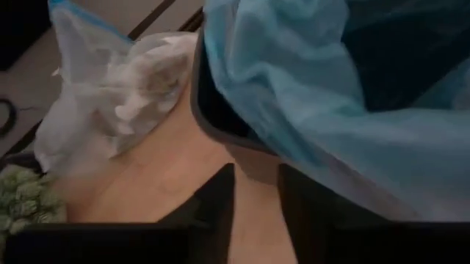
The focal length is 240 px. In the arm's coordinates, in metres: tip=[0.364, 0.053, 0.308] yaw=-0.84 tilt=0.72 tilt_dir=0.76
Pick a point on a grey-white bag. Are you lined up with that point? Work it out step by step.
Grey-white bag: pixel (109, 95)
Going straight down, the gripper lands at: (248, 212)
Error right in the image: about -0.223 m
Error up in the image: about 0.176 m
Image right, in the arm's axes = (cos(yaw), sin(yaw)) = (cos(-0.84), sin(-0.84)) = (0.667, -0.745)
Image up, in the arm's axes = (-sin(yaw), cos(yaw)) = (0.745, 0.667)
Move = error right * image right + error up * image up = -0.223 * (0.667, -0.745) + 0.176 * (0.745, 0.667) = (-0.018, 0.284) m
Goal = tip + move = (0.364, 0.053) + (-0.018, 0.284) = (0.346, 0.337) m
Length of the move = sqrt((-0.018)^2 + 0.284^2) = 0.285 m
Lined up (within 0.02 m)? 0.285 >= 0.02, so no
